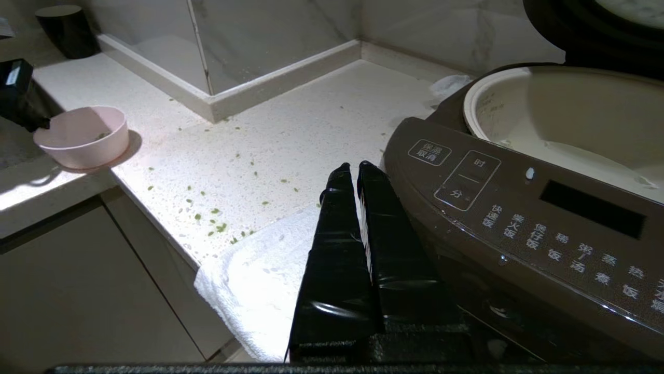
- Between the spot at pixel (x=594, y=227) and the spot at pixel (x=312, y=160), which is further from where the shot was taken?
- The spot at pixel (x=312, y=160).
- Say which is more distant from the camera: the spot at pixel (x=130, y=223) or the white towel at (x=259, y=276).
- The spot at pixel (x=130, y=223).
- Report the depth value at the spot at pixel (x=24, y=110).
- About 17.7 inches.
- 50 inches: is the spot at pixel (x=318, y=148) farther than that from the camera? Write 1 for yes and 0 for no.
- 0
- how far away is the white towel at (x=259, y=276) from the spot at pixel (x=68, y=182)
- About 13.2 inches.
